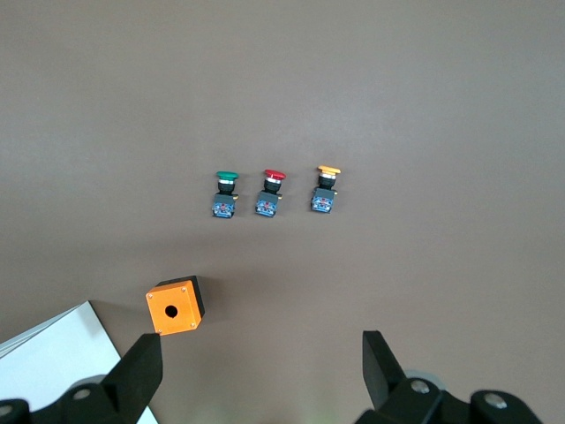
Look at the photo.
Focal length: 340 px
camera range to the spot at pixel (327, 384) (centimeters):
66.5
proximity winner the spot at pixel (190, 262) vs the spot at pixel (398, 369):
spot at pixel (398, 369)
the spot at pixel (104, 262) camera depth (centimeters):
63.4
range to the spot at pixel (283, 93) (centimeters):
59.1
range to the spot at pixel (222, 333) (centimeters):
65.2
real distance the spot at pixel (536, 230) to the spot at pixel (104, 262) (centimeters):
80.0
